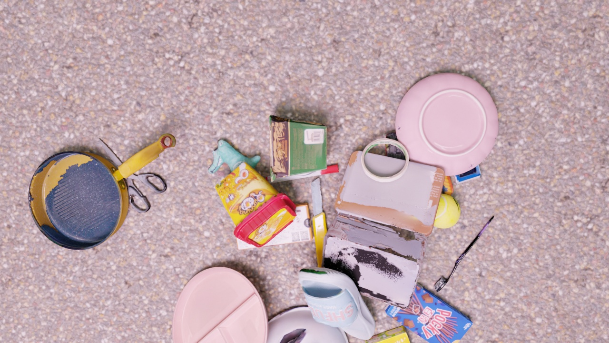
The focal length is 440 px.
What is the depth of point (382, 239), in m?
0.728
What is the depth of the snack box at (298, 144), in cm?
81.1
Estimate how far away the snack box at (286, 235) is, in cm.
87.7
